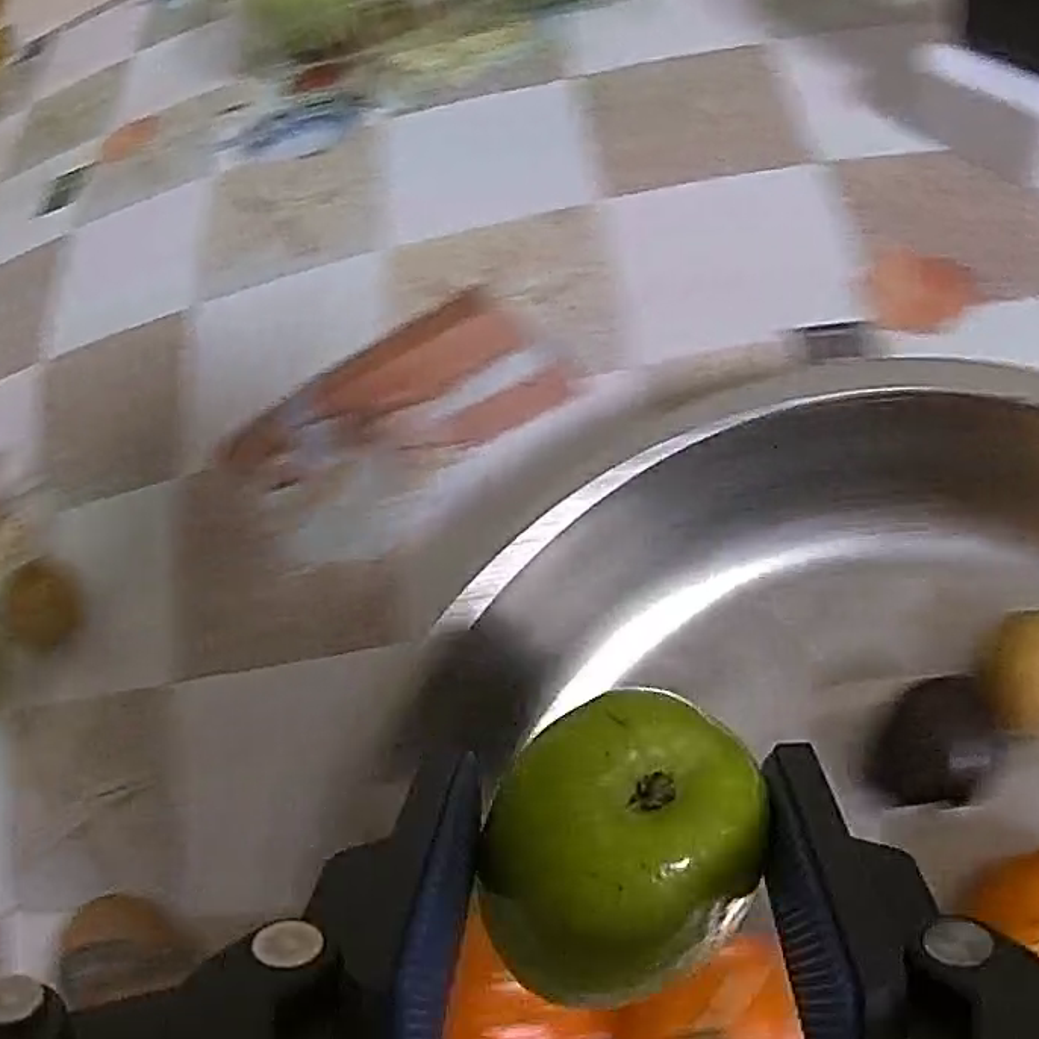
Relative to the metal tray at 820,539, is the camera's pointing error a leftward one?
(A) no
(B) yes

B

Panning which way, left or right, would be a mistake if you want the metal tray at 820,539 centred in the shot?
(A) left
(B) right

A

